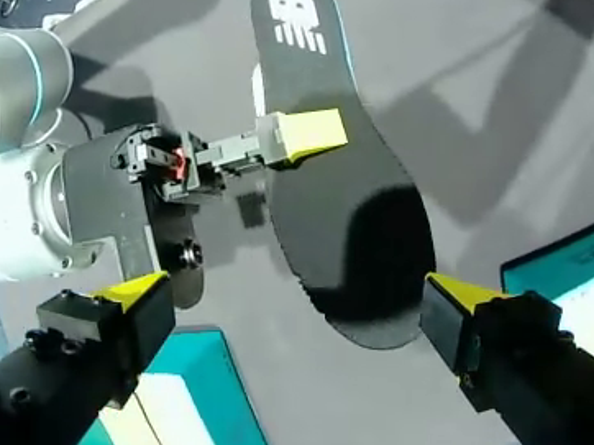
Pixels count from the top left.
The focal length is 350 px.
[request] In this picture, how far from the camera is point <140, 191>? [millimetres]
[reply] I'd say 176 millimetres.
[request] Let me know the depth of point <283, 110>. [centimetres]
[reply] Its depth is about 20.3 centimetres.
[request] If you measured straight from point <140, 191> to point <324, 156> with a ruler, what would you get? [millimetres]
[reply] It's about 107 millimetres.
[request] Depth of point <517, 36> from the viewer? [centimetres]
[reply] Maybe 37.4 centimetres.
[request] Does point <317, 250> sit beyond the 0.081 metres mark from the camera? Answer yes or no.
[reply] yes
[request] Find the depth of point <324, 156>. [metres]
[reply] 0.200 metres.
